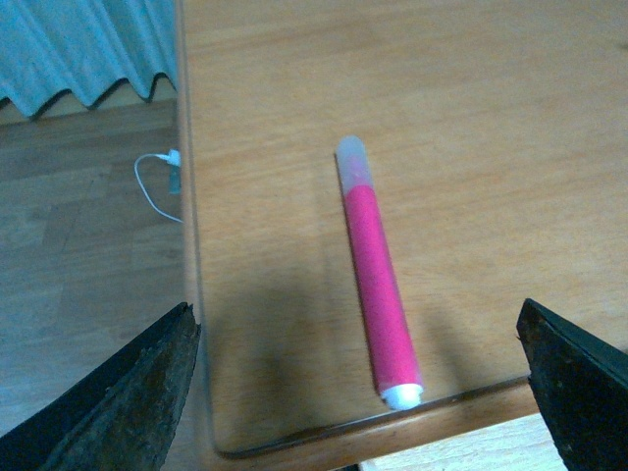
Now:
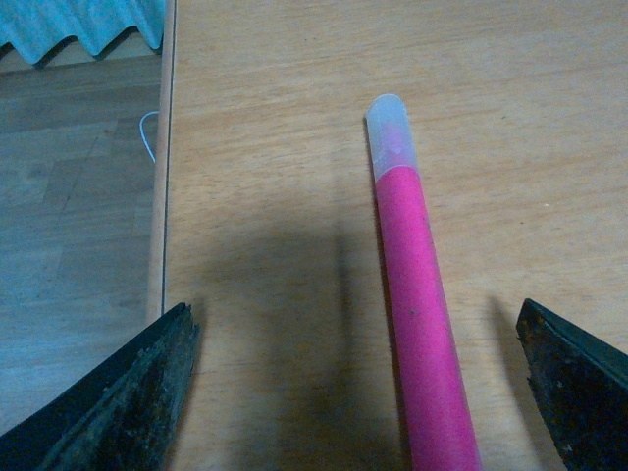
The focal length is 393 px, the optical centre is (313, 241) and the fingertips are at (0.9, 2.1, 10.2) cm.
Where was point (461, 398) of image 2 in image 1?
[406, 329]
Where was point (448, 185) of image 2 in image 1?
[396, 197]
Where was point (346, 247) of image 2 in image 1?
[326, 242]
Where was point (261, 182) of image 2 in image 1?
[262, 201]
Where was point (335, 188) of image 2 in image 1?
[316, 203]
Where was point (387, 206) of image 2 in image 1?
[352, 212]
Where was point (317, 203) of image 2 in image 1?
[304, 214]
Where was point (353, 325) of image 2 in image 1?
[333, 292]
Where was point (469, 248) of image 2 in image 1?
[411, 238]
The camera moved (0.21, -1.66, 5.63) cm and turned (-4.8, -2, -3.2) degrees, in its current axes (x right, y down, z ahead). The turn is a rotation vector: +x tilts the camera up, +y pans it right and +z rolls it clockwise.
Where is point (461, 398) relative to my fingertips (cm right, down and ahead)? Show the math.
In image 1: (406, 329)
Lens distortion: small
With the camera's turn undone = (406, 329) rotated by (4.8, 2, 3.2) degrees = (415, 301)
Parallax in y = 301 - 398 = -97 px
Pixels from centre = 301 - 241 = 60 px
Depth = (focal length · move down - pixels from centre · move ahead) / parallax = (393 · (-1.66) - 60 · 5.63) / (-97) = (-652.38 - 337.8) / (-97) = -990.18 / (-97) = 10.2 cm
Right of the camera = (x - centre x) · depth / focal length = (461 - 313) · 10.2 / 393 = 3.8 cm
Down from the camera = (y - centre y) · depth / focal length = (398 - 241) · 10.2 / 393 = 4.1 cm
From the fingertips = (right, down, depth) - fingertips = (3.8, 4.1, 10.2) - (0.9, 2.1, 10.2) = (2.9, 2.0, 0.0) cm
Is that point where the fingertips would close? maybe
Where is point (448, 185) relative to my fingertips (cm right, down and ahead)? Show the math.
In image 1: (396, 197)
Lens distortion: small
With the camera's turn undone = (396, 197) rotated by (4.8, 2, 3.2) degrees = (415, 168)
Parallax in x = 415 - 448 = -33 px
Pixels from centre = 415 - 313 = 102 px
Depth = (focal length · move right - pixels from centre · move ahead) / parallax = (393 · 0.21 - 102 · 5.63) / (-33) = (82.53 - 574.26) / (-33) = -491.73 / (-33) = 14.9 cm
Right of the camera = (x - centre x) · depth / focal length = (448 - 313) · 14.9 / 393 = 5.1 cm
Down from the camera = (y - centre y) · depth / focal length = (185 - 241) · 14.9 / 393 = -2.1 cm
From the fingertips = (right, down, depth) - fingertips = (5.1, -2.1, 14.9) - (0.9, 2.1, 10.2) = (4.2, -4.2, 4.7) cm
Is that point where the fingertips would close? no
